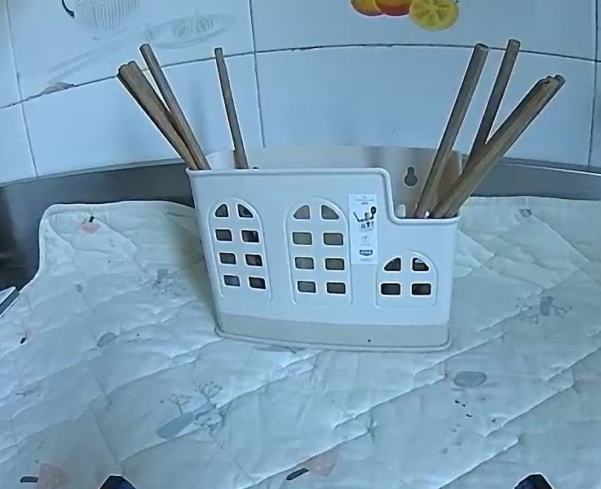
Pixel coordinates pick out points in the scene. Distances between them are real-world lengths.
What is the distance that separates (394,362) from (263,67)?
1.047 ft

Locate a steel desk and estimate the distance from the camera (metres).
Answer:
[583,181], 0.425 metres

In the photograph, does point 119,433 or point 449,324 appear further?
point 449,324

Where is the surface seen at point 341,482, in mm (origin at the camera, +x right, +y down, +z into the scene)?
(23, 133, 260)

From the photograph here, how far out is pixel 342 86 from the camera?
1.580ft

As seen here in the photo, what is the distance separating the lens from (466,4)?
0.417m

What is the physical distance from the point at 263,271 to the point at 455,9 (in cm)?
30.1

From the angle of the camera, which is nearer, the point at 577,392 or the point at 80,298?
the point at 577,392

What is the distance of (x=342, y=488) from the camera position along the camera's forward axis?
25.5cm

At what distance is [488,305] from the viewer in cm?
42.0

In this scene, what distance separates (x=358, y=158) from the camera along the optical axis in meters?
0.386

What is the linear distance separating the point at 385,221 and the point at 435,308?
78 mm

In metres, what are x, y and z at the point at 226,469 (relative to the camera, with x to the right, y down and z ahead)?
(-0.046, 0.133, 0.276)

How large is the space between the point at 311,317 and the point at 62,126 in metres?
0.425

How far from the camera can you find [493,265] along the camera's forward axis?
0.467m

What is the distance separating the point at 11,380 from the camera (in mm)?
378

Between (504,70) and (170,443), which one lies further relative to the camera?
(170,443)

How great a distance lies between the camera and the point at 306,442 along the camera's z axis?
292mm
